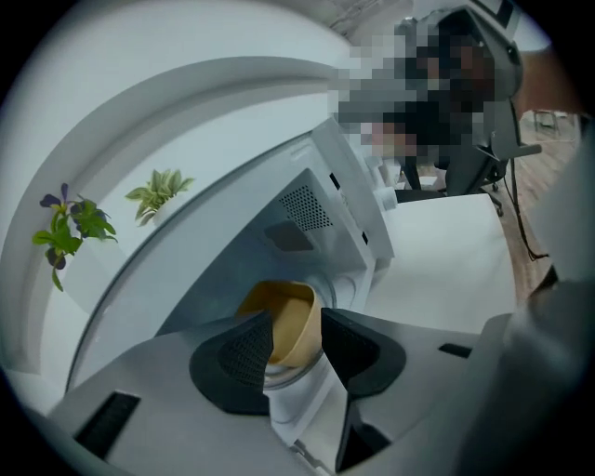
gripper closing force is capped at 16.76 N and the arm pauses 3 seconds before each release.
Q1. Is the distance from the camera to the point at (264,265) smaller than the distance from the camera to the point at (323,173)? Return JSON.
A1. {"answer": false}

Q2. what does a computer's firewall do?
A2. filters network traffic to block unwanted connections

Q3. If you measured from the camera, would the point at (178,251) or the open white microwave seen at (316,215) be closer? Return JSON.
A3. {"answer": "point at (178,251)"}

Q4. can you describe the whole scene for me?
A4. a gripper with dark finger pads is at a yellowish container inside an open white microwave. two leafy plants, one with purple flowers, are on the left by a pale wall. on the right there's a white surface, a wood-look floor and some dark equipment, with part of the view pixelated.

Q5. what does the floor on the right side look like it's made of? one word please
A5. wood

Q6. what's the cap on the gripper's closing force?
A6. the closing force is capped at 16.76 N.

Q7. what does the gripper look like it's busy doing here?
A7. it seems to be putting a yellowish container into a microwave or taking it out.

